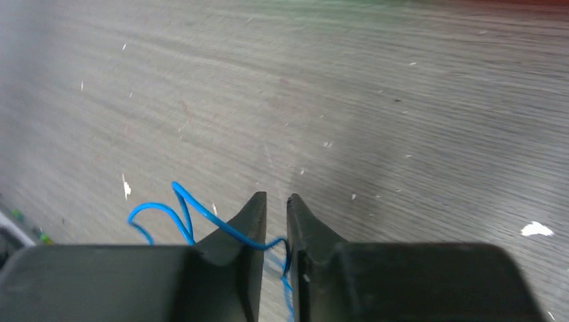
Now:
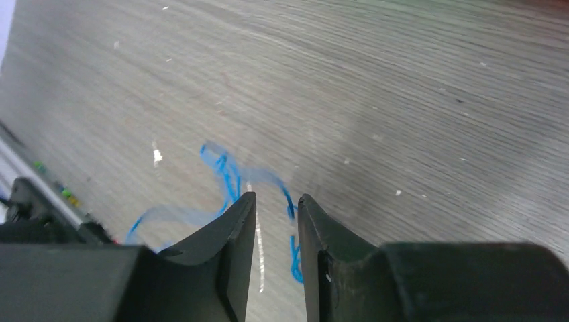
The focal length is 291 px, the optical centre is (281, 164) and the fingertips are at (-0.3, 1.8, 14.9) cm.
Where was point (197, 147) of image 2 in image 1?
[163, 175]
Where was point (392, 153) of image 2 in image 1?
[343, 158]
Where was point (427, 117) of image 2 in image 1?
[369, 119]
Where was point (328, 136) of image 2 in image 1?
[282, 149]
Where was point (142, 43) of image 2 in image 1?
[105, 81]
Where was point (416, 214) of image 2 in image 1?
[373, 215]
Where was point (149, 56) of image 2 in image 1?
[113, 92]
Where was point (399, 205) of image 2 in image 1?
[356, 209]
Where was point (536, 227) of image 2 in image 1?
[484, 213]
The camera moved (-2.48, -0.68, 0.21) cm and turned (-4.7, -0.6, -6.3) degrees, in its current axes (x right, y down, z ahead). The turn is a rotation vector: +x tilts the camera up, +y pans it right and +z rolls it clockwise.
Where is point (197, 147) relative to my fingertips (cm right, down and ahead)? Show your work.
Match in image 1: (163, 175)
Lens distortion: small
Corrected for the turn = (163, 175) rotated by (4.7, 0.6, 6.3) degrees = (167, 138)
Shift in x = 167 - 197 = -30 px
Pixels from centre = 167 - 281 = -114 px
Depth = (focal length * move right - pixels from centre * move ahead) / shift = (291 * (-2.48) - (-114) * 0.21) / (-30) = (-721.68 - (-23.94)) / (-30) = -697.74 / (-30) = 23.3 cm
Right of the camera = (x - centre x) * depth / focal length = (197 - 281) * 23.3 / 291 = -6.7 cm
Down from the camera = (y - centre y) * depth / focal length = (147 - 164) * 23.3 / 291 = -1.4 cm
From the fingertips = (right, down, depth) - fingertips = (-6.7, -1.4, 23.3) - (-0.3, 1.8, 14.9) = (-6.4, -3.2, 8.4) cm
Would the fingertips close on that exact spot? no
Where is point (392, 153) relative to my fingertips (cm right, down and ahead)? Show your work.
Match in image 1: (343, 158)
Lens distortion: small
Corrected for the turn = (343, 158) rotated by (4.7, 0.6, 6.3) degrees = (348, 141)
Shift in x = 348 - 392 = -44 px
Pixels from centre = 348 - 281 = 67 px
Depth = (focal length * move right - pixels from centre * move ahead) / shift = (291 * (-2.48) - 67 * 0.21) / (-44) = (-721.68 - 14.07) / (-44) = -735.75 / (-44) = 16.7 cm
Right of the camera = (x - centre x) * depth / focal length = (392 - 281) * 16.7 / 291 = 6.4 cm
Down from the camera = (y - centre y) * depth / focal length = (153 - 164) * 16.7 / 291 = -0.6 cm
From the fingertips = (right, down, depth) - fingertips = (6.4, -0.6, 16.7) - (-0.3, 1.8, 14.9) = (6.7, -2.4, 1.8) cm
Would the fingertips close on that exact spot? no
